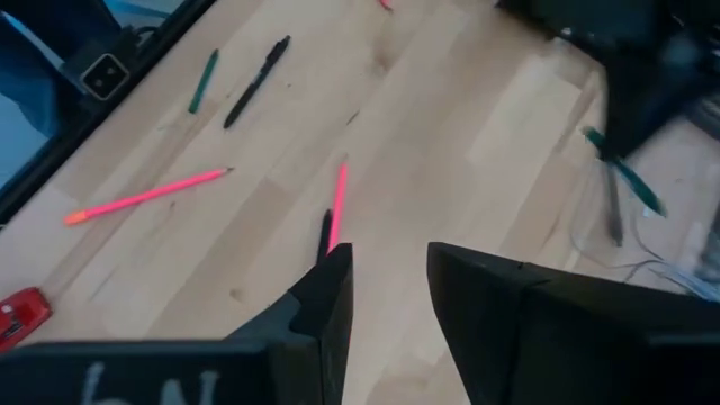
If a scanner moves across this frame left to right, which of the pink pencil at [81, 215] or the black pencil at [278, 50] gets scanned earlier?
Answer:
the pink pencil
Does dragging the pink pencil at [81, 215] leftward take it away from the middle of the image?
Answer:
yes
If the gripper's lateral error is its position minus the black pencil at [278, 50]'s, with leftward positive in the camera view, is that error positive or negative?
Answer:
negative
